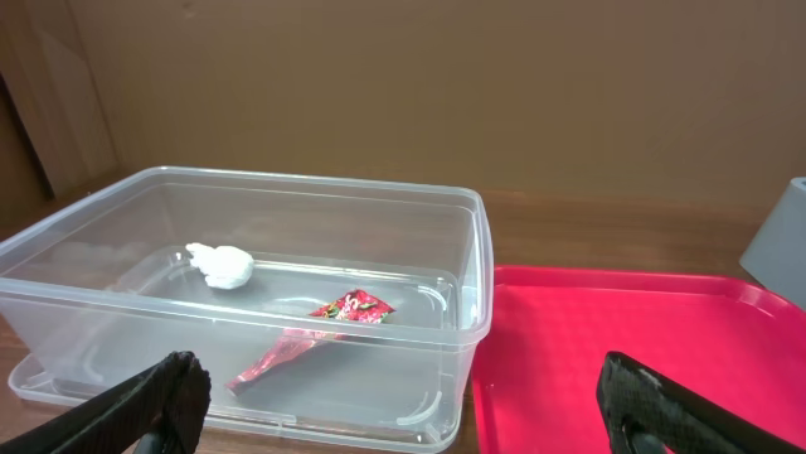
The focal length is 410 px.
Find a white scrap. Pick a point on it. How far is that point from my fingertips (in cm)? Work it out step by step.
Where the fingertips would meet: at (399, 373), depth: about 9.5 cm
White scrap: at (224, 264), depth: about 38.1 cm
Ahead = object depth - fingertip depth = 38.1 - 9.5 = 28.6 cm
Right of the fingertips: about -16.7 cm
Down from the fingertips: about 0.0 cm
Total distance = sqrt(ahead^2 + right^2 + down^2) = sqrt(28.6^2 + (-16.7)^2 + 0.0^2) = 33.1 cm
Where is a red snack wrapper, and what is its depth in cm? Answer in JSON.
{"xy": [357, 308], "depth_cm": 35.0}
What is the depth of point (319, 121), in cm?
57.8
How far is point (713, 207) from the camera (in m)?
0.579
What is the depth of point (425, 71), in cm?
53.4
